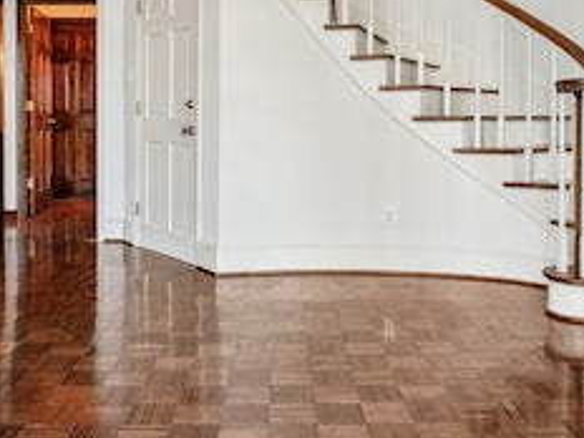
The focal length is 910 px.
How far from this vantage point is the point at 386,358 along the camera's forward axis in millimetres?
3582

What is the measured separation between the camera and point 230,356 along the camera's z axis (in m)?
3.60

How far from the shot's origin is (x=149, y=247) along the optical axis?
635 centimetres

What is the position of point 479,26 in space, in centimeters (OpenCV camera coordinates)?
(115, -118, 549)

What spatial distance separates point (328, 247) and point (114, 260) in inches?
57.0

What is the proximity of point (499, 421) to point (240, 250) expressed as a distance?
2730mm

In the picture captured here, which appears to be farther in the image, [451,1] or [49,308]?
[451,1]

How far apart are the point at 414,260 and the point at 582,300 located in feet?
4.39

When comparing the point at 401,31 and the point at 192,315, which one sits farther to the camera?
the point at 401,31

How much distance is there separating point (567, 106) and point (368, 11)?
1.32 m

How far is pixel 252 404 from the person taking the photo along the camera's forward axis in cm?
302

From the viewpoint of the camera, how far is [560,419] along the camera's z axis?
289 centimetres

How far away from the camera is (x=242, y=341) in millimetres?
3842

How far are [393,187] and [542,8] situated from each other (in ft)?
5.22

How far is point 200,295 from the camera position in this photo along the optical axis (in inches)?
189

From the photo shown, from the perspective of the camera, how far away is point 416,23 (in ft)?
18.3

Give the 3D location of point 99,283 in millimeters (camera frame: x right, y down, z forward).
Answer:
(-1076, 347, 5142)

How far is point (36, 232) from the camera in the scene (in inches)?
290

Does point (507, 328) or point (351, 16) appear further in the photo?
point (351, 16)

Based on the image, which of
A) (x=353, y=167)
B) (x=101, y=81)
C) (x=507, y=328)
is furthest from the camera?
(x=101, y=81)

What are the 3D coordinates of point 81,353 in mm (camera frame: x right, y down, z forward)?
(-815, 512, 3600)

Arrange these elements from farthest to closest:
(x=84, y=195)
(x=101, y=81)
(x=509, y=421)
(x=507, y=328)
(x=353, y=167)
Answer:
(x=84, y=195), (x=101, y=81), (x=353, y=167), (x=507, y=328), (x=509, y=421)

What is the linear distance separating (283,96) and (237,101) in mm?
270
